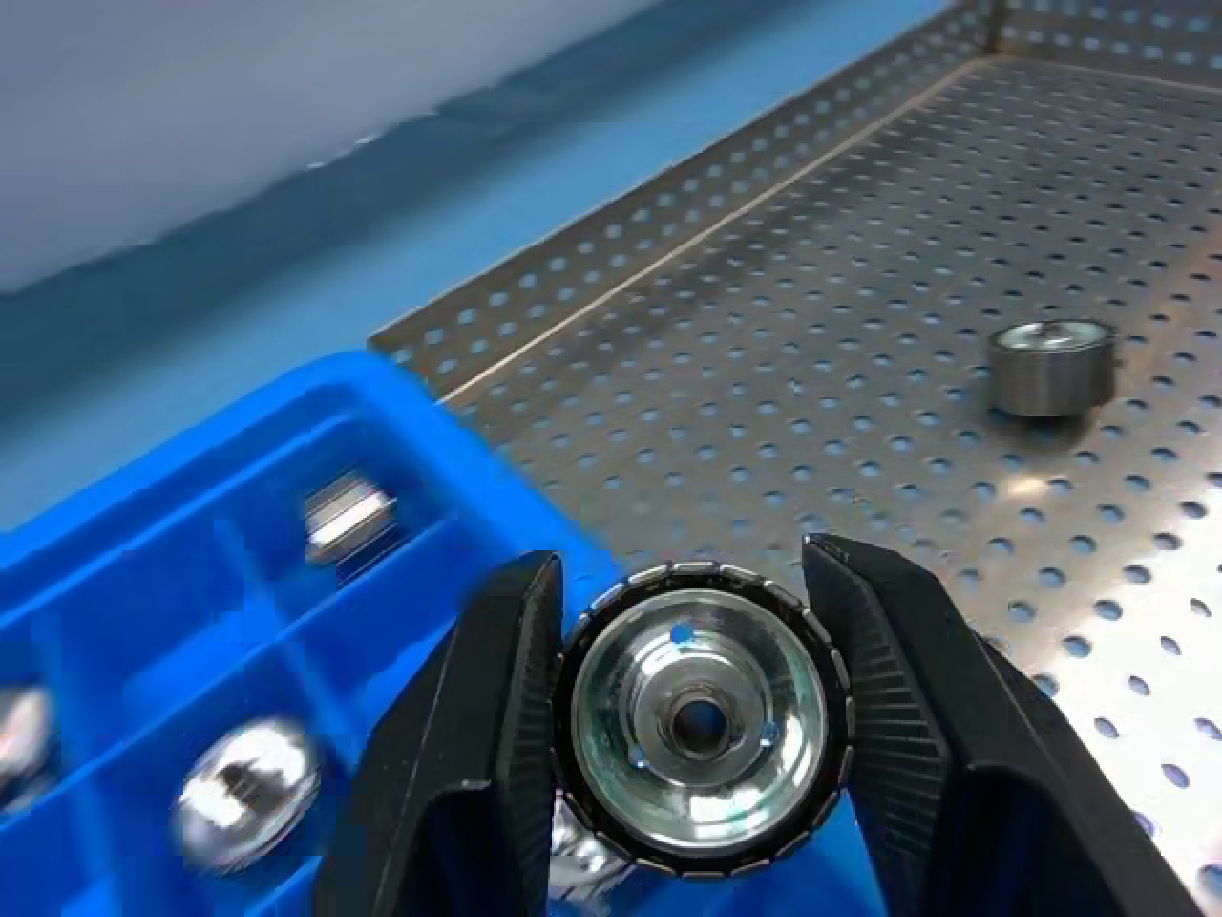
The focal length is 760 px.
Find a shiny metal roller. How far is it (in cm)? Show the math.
Pixel: (701, 723)
Edges: (702, 562), (702, 875)
Span in the image = 875 - 562 = 313 px
Actual span ≈ 3.3 cm
Depth = focal length × actual span / span in the image = 760 × 3.3 / 313 = 8.0 cm
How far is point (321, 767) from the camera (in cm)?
18.9
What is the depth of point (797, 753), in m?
0.08
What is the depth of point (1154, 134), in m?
0.37
